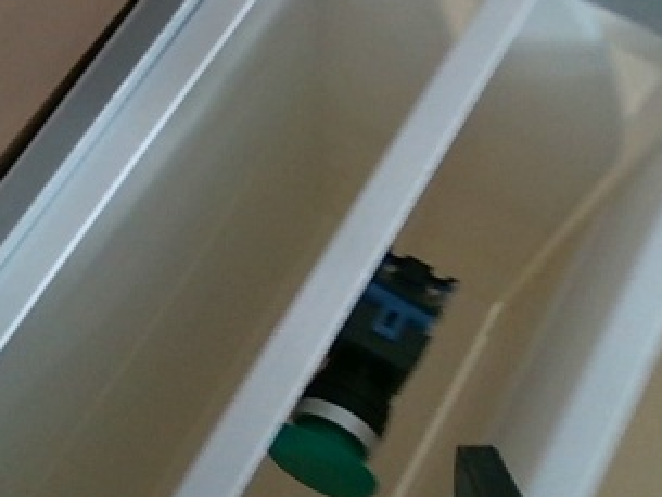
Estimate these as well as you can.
(1) Work out how far the surface at 341,81 is from the camera's viewpoint. Give it in centimetres. Digits only.
Solution: 30
(2) Checking: how far is the surface at 207,5 from my camera right now (centimetres)? Digits only.
Solution: 22
(3) In three-dimensional space, how far apart are the surface at 556,48 and the surface at 396,68 (centimetres)? Digits only.
Solution: 6
(4) depth of the surface at 1,261
Give it in centimetres. Digits only.
Solution: 20
(5) The surface at 396,68 further away than the surface at 153,46? Yes or no?
Solution: yes
(6) Tell me how far it is between the surface at 153,46 and the surface at 341,81. Give it in centimetres. Digits only.
Solution: 10
